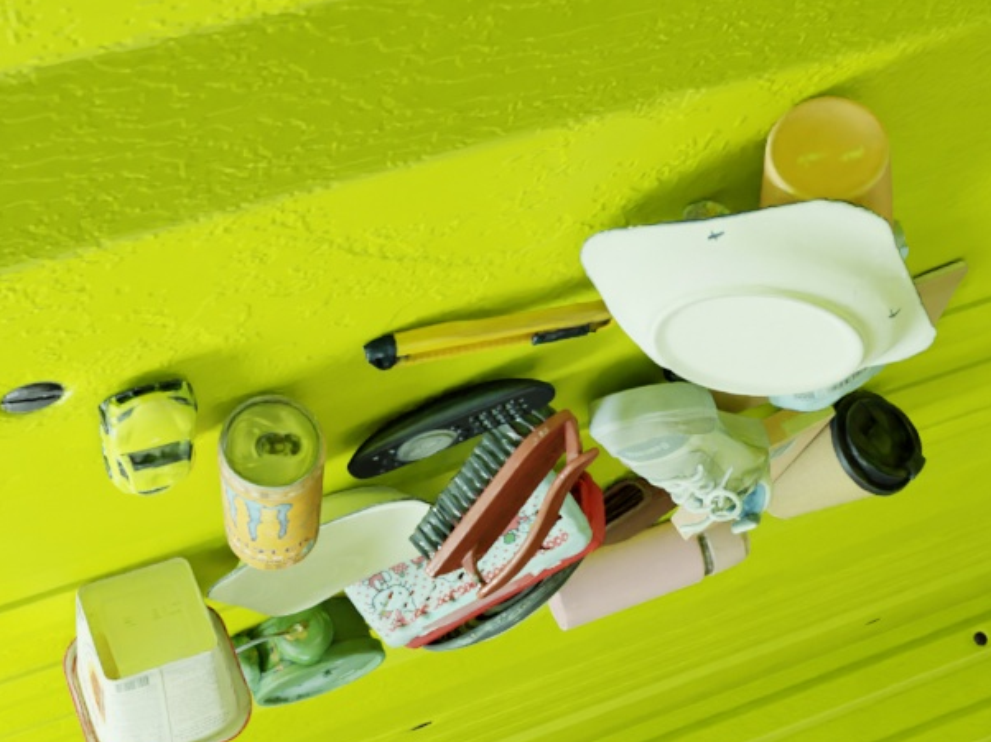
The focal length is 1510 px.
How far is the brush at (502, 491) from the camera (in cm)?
99.0
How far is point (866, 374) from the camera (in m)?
0.948
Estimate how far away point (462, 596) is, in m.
1.104
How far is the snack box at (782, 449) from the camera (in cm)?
126.4
